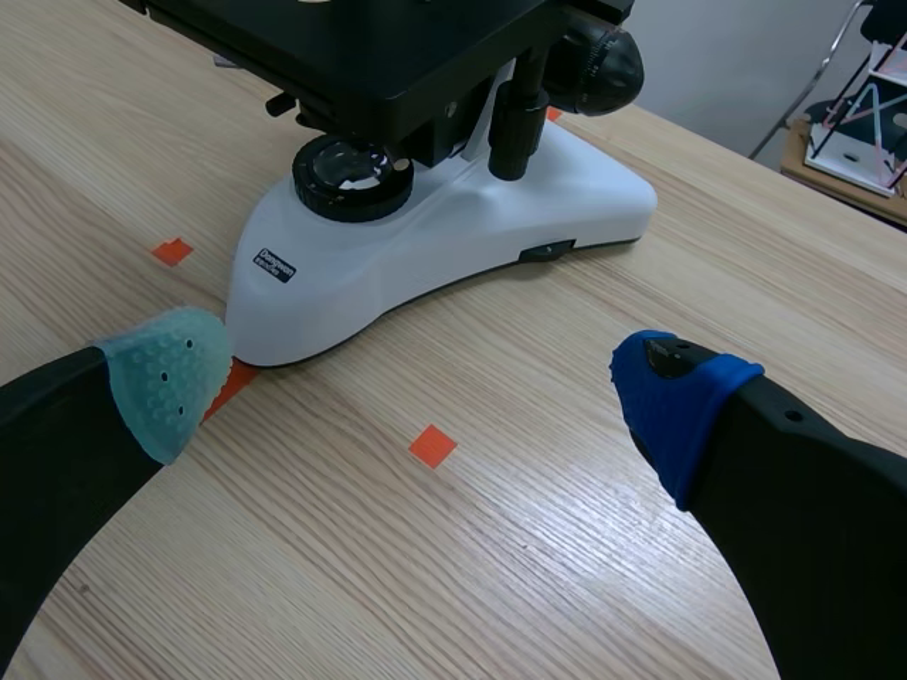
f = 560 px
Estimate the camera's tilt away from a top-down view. 34°.
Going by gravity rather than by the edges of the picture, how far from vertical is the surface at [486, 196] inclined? 58°.
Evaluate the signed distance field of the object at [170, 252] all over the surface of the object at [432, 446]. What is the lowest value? 19.4 cm.
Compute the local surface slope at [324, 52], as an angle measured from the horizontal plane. 3°.
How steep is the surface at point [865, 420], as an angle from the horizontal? 0°.
